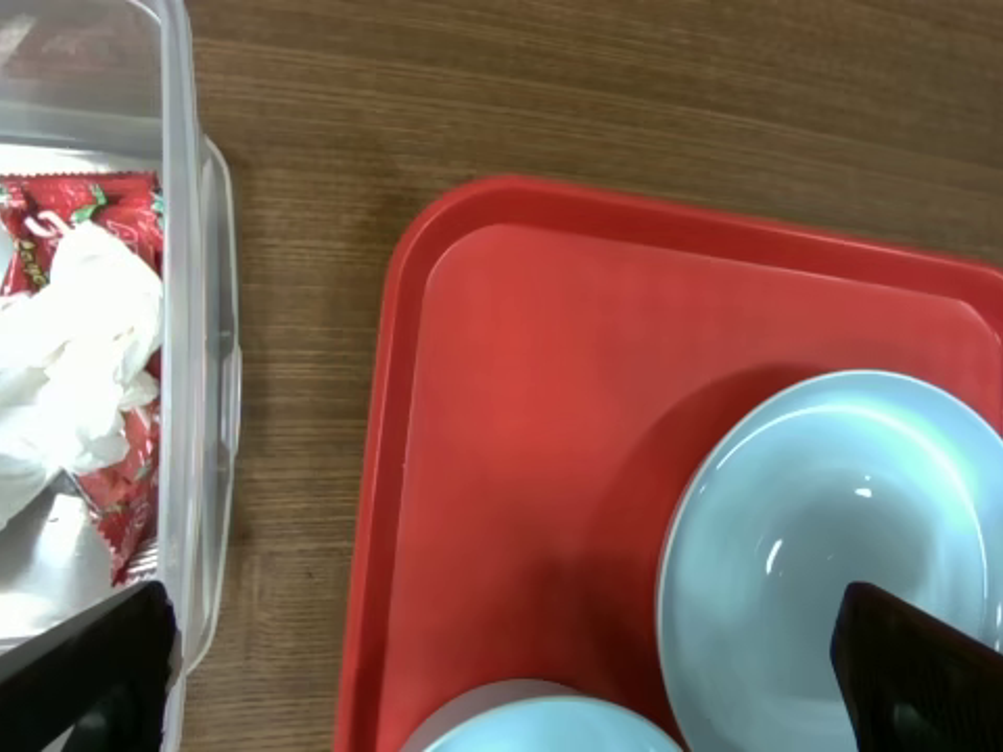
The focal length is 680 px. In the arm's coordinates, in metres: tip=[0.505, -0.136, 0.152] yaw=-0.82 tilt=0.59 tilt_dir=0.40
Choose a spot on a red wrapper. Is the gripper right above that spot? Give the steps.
Red wrapper: pixel (38, 201)
Spot straight below the gripper: (411, 509)
Gap right in the picture ≈ -0.119 m
Gap up in the picture ≈ 0.098 m
Picture right, in the arm's axes = (cos(yaw), sin(yaw)) = (cos(-0.82), sin(-0.82)) = (0.682, -0.731)
Picture up, in the arm's axes = (-sin(yaw), cos(yaw)) = (0.731, 0.682)
Move = gap right × picture right + gap up × picture up = -0.119 × (0.682, -0.731) + 0.098 × (0.731, 0.682) = (-0.010, 0.154) m
Target = tip + move = (0.505, -0.136) + (-0.010, 0.154) = (0.495, 0.018) m
Distance to move = √((-0.010)² + 0.154²) = 0.154 m
Lined up (within 0.02 m)? 0.154 ≥ 0.02, so no
